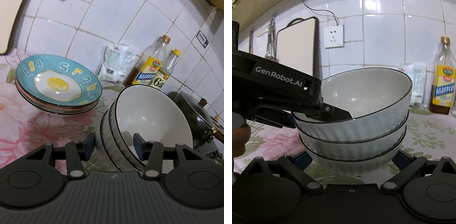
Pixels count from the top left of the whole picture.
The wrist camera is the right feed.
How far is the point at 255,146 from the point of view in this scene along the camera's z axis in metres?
0.23

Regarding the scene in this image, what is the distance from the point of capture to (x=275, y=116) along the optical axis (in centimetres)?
15.0

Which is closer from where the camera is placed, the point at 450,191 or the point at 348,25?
the point at 450,191

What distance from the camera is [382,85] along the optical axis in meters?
0.14

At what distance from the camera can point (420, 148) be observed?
0.677 feet

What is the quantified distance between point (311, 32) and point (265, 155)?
0.49 metres

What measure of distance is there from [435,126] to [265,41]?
950 mm

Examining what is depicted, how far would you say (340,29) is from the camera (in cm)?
42.8

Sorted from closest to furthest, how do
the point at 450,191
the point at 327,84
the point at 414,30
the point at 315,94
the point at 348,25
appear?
the point at 450,191 < the point at 315,94 < the point at 327,84 < the point at 414,30 < the point at 348,25

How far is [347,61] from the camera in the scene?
0.48 meters

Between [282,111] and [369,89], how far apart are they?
115mm

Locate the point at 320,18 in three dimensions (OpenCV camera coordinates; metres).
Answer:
(-0.108, -0.403, 0.442)

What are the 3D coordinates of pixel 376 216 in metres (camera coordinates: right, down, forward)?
(0.012, 0.040, 0.036)

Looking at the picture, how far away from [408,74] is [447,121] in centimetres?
19.3

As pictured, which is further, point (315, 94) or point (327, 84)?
point (327, 84)

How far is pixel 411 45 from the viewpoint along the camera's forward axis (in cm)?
35.3

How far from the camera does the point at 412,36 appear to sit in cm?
33.7
